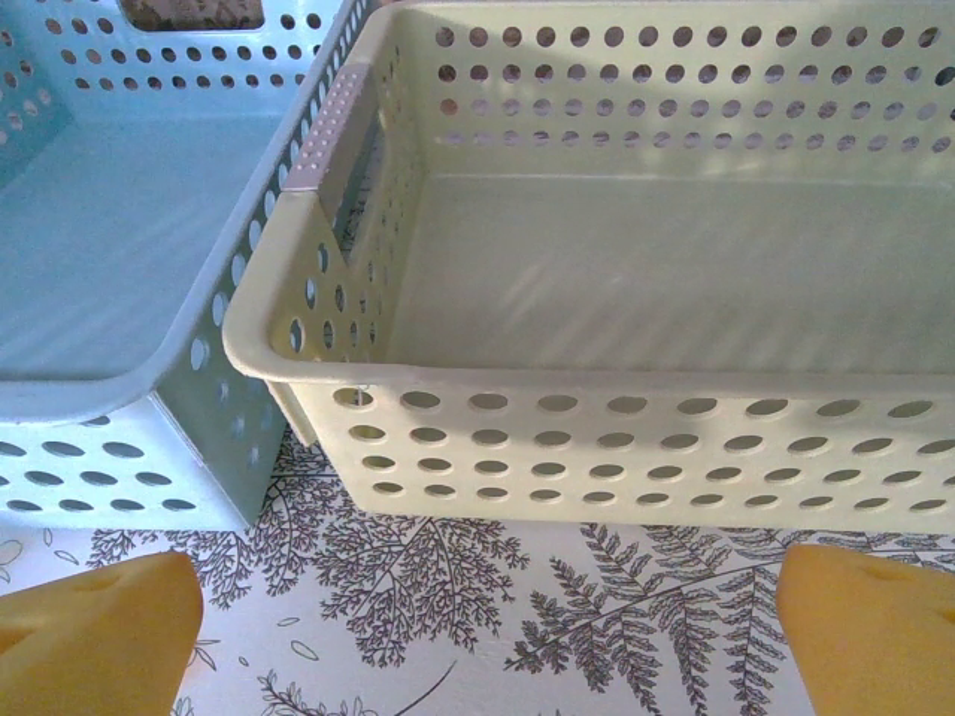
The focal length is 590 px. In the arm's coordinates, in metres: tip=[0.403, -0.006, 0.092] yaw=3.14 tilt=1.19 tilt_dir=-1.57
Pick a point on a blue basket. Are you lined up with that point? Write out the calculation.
Blue basket: pixel (138, 133)
Where the gripper would land, going straight down: (495, 699)
Error right in the image ≈ -0.200 m
Error up in the image ≈ 0.294 m
Image right, in the arm's axes = (cos(yaw), sin(yaw)) = (cos(3.14), sin(3.14)) = (-1.000, 0.002)
Image up, in the arm's axes = (-sin(yaw), cos(yaw)) = (-0.002, -1.000)
Move = error right × image right + error up × image up = -0.200 × (-1.000, 0.002) + 0.294 × (-0.002, -1.000) = (0.199, -0.294) m
Goal = tip + move = (0.403, -0.006) + (0.199, -0.294) = (0.602, -0.300) m
Length of the move = √(0.199² + (-0.294)²) = 0.355 m
Lined up (within 0.02 m)? 0.355 ≥ 0.02, so no
